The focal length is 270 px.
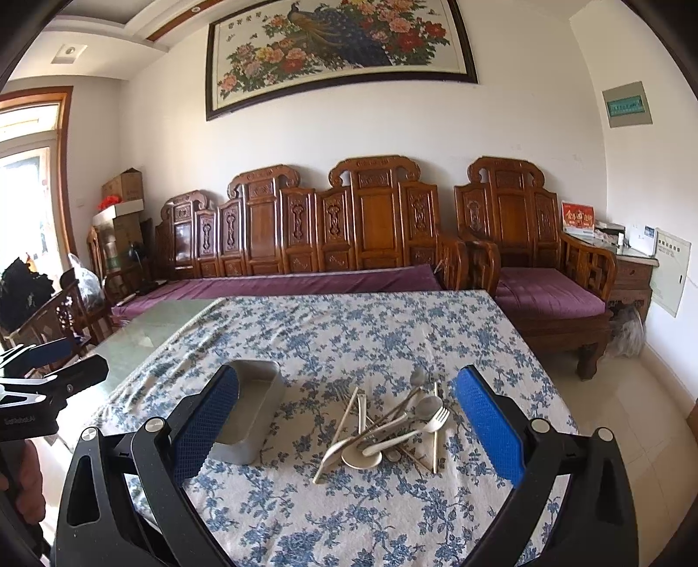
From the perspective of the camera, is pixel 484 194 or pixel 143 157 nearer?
pixel 484 194

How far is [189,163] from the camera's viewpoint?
5.170ft

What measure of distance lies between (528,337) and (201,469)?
1.099 metres

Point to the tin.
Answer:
(251, 411)

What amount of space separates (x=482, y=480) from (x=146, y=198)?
262.6 centimetres

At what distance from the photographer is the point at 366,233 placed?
1481 millimetres

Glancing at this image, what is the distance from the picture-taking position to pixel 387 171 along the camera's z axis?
1392 mm

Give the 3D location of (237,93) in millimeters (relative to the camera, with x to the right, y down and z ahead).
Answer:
(-747, -1363, 1331)

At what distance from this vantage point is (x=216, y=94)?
134.0 centimetres

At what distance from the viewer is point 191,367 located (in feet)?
1.848

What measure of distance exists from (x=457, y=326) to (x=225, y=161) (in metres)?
1.742

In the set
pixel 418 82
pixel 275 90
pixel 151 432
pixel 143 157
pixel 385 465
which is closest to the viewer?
pixel 151 432

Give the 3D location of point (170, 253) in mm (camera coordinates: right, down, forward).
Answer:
(-1382, -323, 1758)

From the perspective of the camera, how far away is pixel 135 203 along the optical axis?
5.151ft

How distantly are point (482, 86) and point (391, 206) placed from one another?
3.321 feet

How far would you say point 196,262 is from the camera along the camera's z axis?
67.63 inches

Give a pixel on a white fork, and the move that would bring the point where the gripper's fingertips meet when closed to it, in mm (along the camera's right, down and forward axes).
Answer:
(432, 421), offset (135, 166, 253)

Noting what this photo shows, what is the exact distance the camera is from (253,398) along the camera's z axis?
0.467m

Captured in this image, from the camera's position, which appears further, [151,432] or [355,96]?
[355,96]
